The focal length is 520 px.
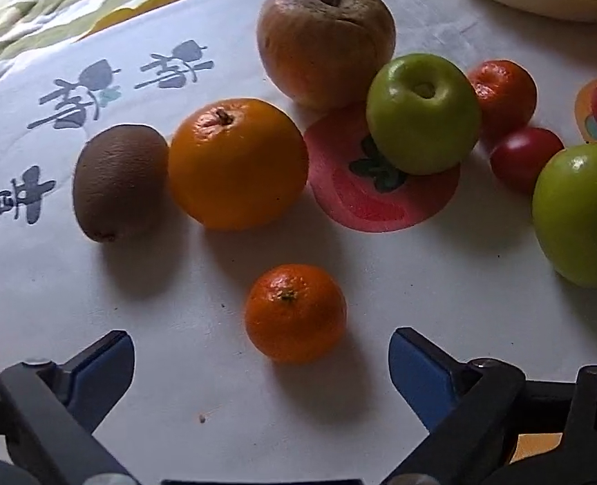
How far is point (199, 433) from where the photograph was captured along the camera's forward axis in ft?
0.597

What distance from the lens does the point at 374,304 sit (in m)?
0.203

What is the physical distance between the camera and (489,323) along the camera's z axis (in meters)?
0.190

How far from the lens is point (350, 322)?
200mm

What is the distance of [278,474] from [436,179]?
0.146 m

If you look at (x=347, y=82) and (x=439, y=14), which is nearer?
(x=347, y=82)

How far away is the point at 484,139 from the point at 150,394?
0.636ft

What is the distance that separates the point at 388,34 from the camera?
0.777ft

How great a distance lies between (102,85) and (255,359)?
0.225 m

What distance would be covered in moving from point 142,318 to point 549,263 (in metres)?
0.175

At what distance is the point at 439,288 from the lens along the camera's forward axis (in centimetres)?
20.3

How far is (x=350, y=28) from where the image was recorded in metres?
0.222

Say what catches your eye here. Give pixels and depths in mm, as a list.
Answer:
- small mandarin [295, 311]: 175 mm
- green apple [423, 121]: 202 mm
- brown apple [326, 41]: 222 mm
- white printed cloth [160, 296]: 219 mm
- kiwi [120, 180]: 217 mm

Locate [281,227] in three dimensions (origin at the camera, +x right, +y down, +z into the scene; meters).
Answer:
(-0.008, -0.007, 0.230)

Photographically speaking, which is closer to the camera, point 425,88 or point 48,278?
point 425,88

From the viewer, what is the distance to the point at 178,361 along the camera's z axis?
7.88 inches

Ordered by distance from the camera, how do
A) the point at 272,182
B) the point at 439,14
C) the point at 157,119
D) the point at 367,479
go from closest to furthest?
the point at 367,479, the point at 272,182, the point at 157,119, the point at 439,14

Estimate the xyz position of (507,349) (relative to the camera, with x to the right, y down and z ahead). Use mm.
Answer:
(80, 41, 184)
